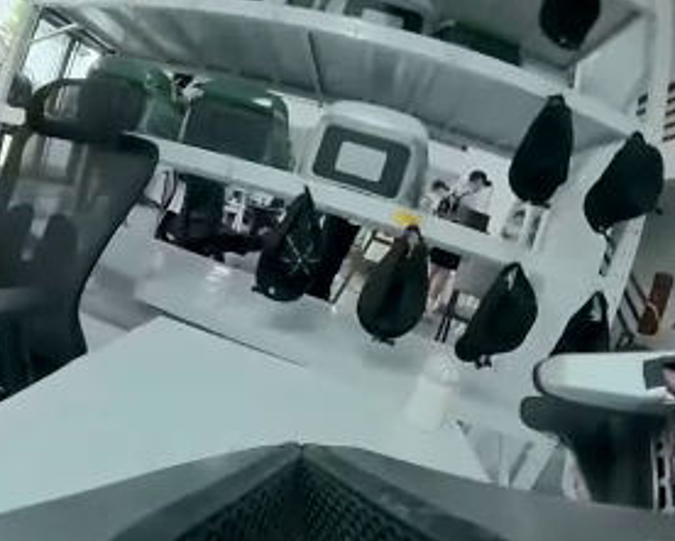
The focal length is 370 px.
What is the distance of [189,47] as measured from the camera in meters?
1.216

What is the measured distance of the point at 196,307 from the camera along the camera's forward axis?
90.0cm

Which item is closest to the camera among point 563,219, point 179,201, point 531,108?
point 531,108

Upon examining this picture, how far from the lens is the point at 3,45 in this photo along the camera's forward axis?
113.83 inches

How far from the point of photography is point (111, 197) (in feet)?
2.422

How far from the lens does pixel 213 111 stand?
0.962 meters

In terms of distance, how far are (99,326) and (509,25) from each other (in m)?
1.734

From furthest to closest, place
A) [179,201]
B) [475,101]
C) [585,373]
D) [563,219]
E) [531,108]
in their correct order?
[179,201], [563,219], [475,101], [531,108], [585,373]

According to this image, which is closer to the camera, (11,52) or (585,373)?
(585,373)

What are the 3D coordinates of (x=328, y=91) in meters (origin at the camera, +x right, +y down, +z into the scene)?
(-0.023, -0.704, 1.376)

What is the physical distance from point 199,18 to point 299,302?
0.986 metres

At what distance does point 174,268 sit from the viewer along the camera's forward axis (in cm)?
116.0

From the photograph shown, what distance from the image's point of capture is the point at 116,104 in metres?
0.733

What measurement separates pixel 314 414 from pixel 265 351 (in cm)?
38.4

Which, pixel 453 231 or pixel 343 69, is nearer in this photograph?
pixel 453 231

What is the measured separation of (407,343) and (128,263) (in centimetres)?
93.3

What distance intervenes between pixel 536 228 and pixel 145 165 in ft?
4.655

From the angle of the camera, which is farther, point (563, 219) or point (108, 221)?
point (563, 219)

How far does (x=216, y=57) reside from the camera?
127.0cm

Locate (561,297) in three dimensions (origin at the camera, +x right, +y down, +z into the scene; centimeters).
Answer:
(78.8, 9.2, 121.9)

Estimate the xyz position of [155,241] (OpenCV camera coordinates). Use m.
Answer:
(-0.764, -0.126, 1.437)

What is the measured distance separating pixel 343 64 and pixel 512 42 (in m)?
0.523

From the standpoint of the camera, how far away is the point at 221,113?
0.965 metres
